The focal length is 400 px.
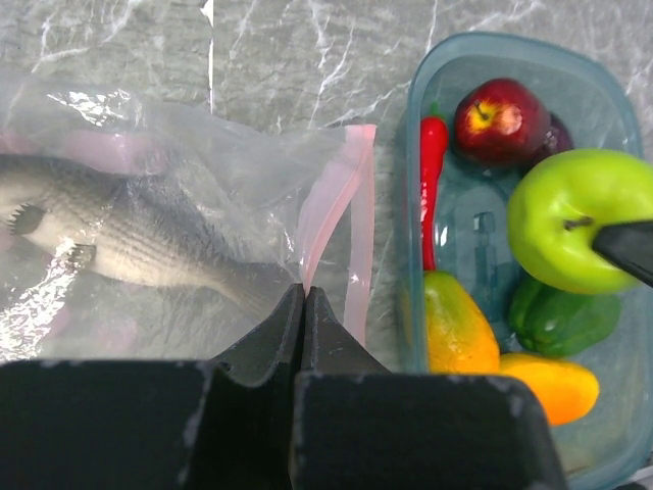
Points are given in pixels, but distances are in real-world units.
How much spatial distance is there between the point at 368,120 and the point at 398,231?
0.101 meters

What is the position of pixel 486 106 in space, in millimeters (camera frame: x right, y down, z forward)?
(132, -115, 325)

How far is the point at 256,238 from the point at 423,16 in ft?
0.900

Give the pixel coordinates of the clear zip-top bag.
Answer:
[184, 164]

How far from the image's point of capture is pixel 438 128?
0.341m

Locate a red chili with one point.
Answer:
[432, 174]

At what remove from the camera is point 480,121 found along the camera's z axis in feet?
1.079

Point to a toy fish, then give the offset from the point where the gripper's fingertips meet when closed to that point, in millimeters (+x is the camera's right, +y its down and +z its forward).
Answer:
(122, 230), offset (-135, -30, 128)

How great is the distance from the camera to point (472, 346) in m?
0.298

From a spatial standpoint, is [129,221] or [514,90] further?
[514,90]

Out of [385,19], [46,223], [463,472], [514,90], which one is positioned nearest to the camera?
[463,472]

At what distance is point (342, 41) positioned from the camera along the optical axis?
1.148 feet

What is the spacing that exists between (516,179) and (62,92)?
405mm

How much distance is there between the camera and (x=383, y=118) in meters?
0.359

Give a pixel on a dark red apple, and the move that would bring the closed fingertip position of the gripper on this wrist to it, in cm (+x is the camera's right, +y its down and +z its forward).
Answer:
(500,117), offset (14.7, -12.2, 17.1)

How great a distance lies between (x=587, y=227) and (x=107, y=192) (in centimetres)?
29.5

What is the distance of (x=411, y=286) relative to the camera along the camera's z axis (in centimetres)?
27.6

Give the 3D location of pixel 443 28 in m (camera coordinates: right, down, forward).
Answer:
(0.117, -0.217, 0.391)

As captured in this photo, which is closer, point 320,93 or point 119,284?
point 119,284

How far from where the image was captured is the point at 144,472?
0.093 feet

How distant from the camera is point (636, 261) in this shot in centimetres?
18.0
